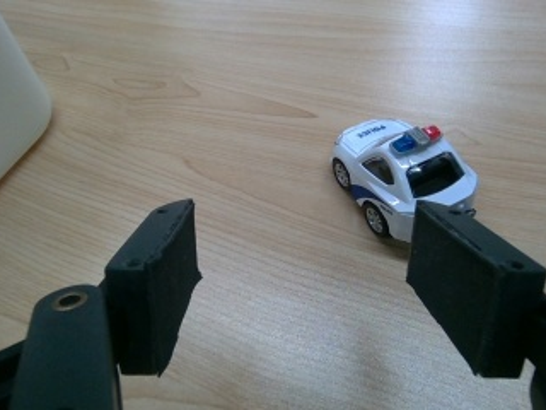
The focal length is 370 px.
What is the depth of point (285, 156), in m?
0.190
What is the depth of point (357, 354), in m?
0.135
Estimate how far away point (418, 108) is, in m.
0.202
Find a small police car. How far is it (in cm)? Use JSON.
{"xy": [403, 175], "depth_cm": 13.8}
